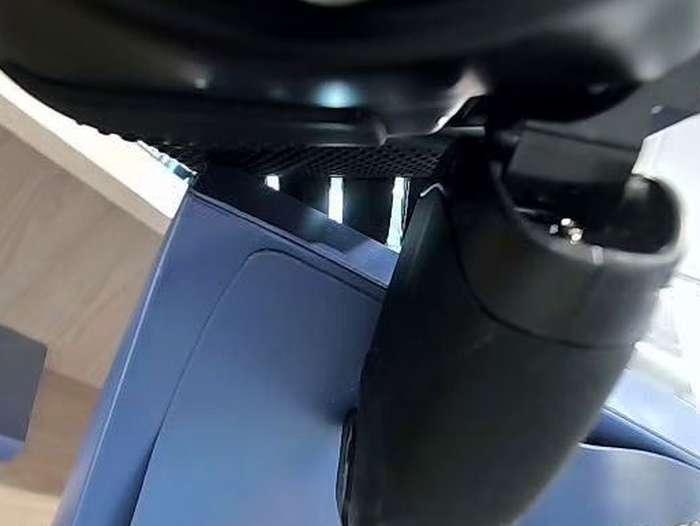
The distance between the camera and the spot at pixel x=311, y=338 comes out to 9.4 cm.
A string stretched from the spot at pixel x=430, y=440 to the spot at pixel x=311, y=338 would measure 3.5 cm.
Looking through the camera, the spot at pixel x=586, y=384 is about 6.3 cm away.
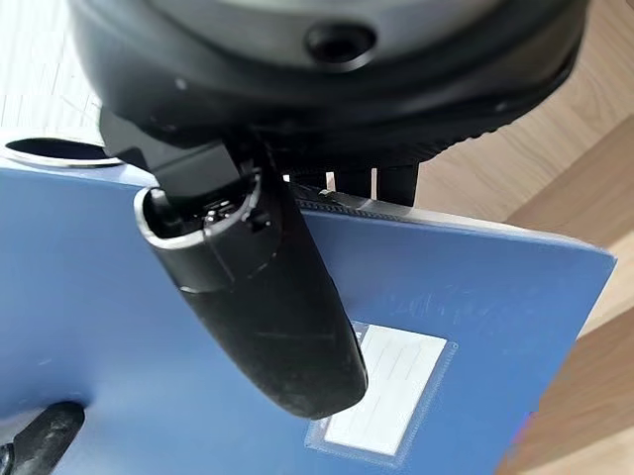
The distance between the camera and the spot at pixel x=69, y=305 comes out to 11.5 cm.
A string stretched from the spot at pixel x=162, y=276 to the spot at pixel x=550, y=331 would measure 15.3 cm.
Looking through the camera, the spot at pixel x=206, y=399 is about 13.9 cm away.
